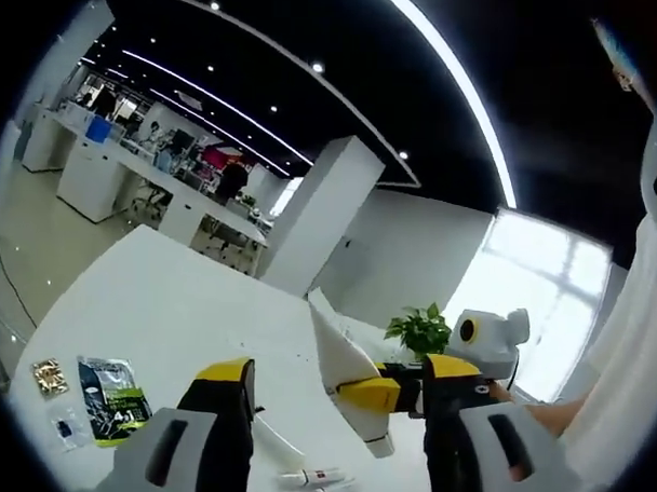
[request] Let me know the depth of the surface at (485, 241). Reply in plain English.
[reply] Somewhere near 2.32 m.
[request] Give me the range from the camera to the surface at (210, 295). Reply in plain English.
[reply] Roughly 0.69 m from the viewpoint.
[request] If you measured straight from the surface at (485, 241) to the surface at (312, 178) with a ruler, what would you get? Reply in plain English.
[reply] ~2.43 m
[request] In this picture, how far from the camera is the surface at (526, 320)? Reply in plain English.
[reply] That's 0.15 m.
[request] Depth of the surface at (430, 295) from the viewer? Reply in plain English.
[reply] 2.54 m from the camera.
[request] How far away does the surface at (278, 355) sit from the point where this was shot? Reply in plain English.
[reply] It's 0.61 m away.
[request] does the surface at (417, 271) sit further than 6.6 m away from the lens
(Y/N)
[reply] N.
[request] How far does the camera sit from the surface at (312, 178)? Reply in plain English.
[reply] Its depth is about 3.09 m.
